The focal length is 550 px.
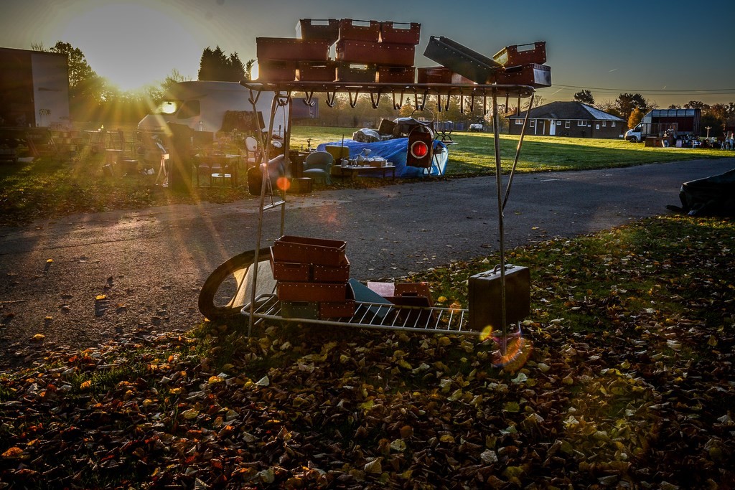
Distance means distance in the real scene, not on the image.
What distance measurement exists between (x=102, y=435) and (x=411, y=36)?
410cm

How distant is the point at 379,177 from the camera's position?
840 inches

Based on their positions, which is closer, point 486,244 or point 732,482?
point 732,482

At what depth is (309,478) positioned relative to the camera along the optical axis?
11.6ft

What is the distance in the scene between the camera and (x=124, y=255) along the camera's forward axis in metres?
9.02

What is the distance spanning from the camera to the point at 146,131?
91.7 ft

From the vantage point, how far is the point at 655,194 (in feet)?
59.5

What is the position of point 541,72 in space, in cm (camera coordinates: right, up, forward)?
(152, 151, 478)

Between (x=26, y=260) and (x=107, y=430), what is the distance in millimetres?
5750

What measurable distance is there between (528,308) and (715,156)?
4356 cm

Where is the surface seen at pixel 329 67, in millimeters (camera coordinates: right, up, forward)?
(-342, 1609, 4977)

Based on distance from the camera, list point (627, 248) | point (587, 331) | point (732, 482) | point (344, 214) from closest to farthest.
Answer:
point (732, 482) → point (587, 331) → point (627, 248) → point (344, 214)

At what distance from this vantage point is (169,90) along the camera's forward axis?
3091cm

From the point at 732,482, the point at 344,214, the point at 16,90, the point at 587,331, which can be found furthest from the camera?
the point at 16,90

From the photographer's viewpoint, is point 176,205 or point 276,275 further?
point 176,205

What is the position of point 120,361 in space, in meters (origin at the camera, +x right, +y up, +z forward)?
(-2.32, -1.10, 5.15)

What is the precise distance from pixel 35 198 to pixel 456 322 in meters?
12.8

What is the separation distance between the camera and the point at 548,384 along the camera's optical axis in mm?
4824

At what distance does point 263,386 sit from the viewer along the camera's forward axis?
477 centimetres

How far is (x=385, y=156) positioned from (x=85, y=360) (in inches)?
733

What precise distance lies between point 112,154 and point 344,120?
5666 cm

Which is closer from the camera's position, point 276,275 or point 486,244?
point 276,275

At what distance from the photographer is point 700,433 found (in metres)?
4.05
